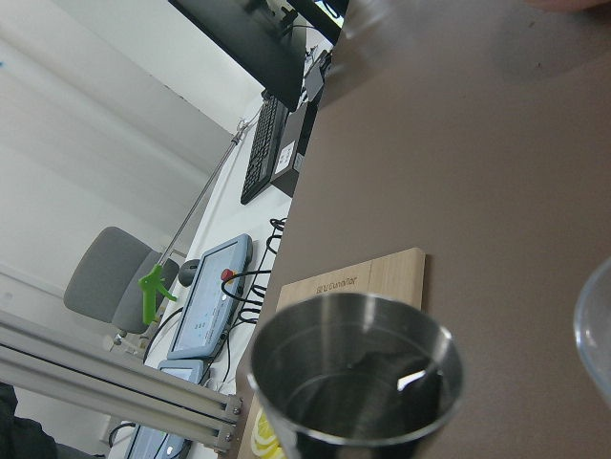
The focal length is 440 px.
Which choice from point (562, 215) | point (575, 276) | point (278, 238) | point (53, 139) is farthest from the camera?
point (53, 139)

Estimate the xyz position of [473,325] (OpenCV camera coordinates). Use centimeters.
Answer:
(15.1, 8.5, 40.2)

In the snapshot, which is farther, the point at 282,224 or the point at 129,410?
the point at 282,224

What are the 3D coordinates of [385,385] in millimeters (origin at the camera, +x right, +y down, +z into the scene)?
(43, 83, 240)

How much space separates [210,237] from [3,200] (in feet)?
4.934

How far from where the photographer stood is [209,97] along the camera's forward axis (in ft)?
7.830

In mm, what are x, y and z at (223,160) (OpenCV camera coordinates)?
(-278, -243, 1501)

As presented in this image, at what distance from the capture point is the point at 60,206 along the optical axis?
7.788ft

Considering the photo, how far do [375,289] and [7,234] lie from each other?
227.6cm

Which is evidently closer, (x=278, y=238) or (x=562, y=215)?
(x=562, y=215)

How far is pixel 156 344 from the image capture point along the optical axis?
1.211 metres

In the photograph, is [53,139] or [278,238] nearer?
[278,238]

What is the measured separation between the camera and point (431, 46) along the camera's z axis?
0.706 metres

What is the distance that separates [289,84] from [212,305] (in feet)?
1.712

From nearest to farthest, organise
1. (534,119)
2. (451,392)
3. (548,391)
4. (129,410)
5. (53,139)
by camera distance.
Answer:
(451,392) < (548,391) < (534,119) < (129,410) < (53,139)

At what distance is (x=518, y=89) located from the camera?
0.509 m

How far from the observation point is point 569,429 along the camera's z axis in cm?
30.5

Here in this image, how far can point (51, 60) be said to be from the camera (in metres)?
2.199

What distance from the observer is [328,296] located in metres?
0.247

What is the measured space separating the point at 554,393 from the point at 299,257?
418 mm

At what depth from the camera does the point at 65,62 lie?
2.199 meters

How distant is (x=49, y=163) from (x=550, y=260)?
2.583m

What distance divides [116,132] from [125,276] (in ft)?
2.729
